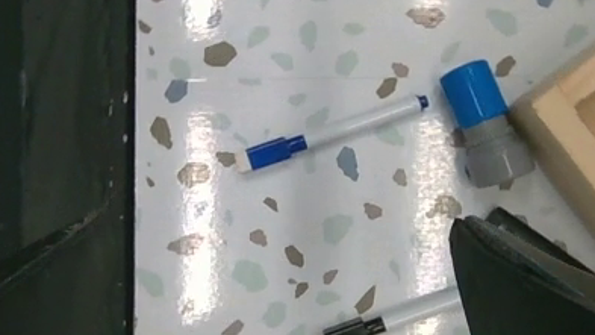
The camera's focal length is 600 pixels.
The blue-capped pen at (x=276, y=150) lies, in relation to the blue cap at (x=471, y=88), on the left side of it in the image.
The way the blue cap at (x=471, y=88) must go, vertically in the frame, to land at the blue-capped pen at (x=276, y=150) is down.
